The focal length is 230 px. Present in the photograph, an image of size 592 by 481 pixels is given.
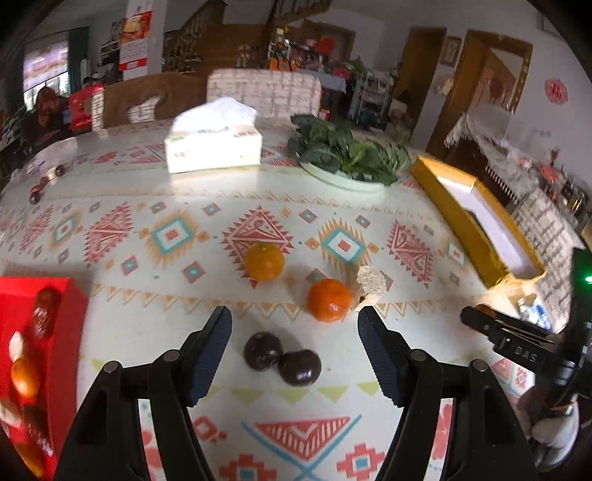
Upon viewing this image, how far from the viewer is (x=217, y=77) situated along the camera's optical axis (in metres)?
0.587

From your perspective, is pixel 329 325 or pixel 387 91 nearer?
pixel 329 325

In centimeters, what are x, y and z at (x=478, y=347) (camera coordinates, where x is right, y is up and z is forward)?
(20.5, -11.0, 17.5)

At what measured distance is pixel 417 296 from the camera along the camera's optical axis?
21.3 centimetres

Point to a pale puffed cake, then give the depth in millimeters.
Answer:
(371, 283), 186 millimeters

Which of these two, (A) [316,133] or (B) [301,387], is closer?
(B) [301,387]

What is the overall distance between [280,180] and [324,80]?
2640mm

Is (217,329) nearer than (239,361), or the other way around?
(217,329)

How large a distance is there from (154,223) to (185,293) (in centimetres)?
10.5

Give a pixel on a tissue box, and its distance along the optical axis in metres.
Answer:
(212, 142), 0.277 metres

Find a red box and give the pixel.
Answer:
(33, 355)

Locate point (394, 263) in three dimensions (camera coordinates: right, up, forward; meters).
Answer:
(0.113, -0.015, 0.241)

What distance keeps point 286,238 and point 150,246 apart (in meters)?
0.145

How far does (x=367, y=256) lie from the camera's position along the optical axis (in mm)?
242

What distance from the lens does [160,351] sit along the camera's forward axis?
139 mm

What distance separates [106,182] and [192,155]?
0.163 m

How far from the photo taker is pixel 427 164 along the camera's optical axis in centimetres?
41.5

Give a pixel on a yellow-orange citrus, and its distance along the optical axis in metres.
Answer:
(265, 261), 0.181 metres

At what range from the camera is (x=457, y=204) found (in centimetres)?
29.8

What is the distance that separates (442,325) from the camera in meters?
0.192

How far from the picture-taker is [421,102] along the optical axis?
230.7 cm

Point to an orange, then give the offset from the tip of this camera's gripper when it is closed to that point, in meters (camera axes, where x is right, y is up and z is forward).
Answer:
[329,300], offset (0.025, -0.003, 0.035)
